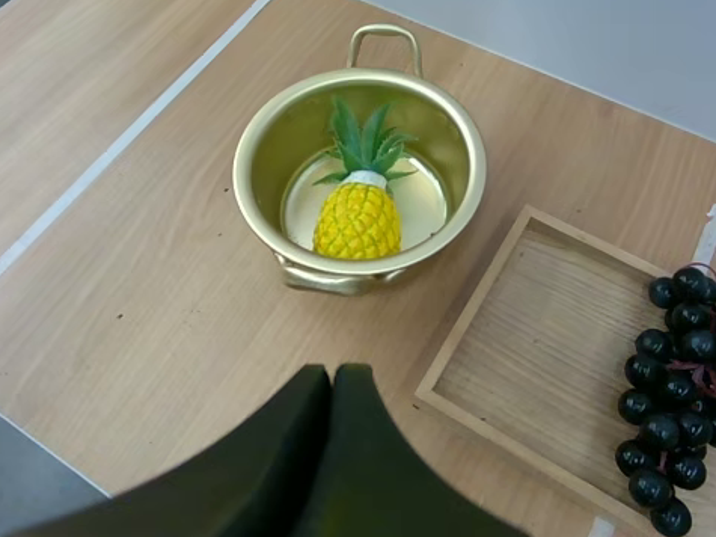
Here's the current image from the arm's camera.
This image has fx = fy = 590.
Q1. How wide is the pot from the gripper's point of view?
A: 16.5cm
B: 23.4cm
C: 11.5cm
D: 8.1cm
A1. A

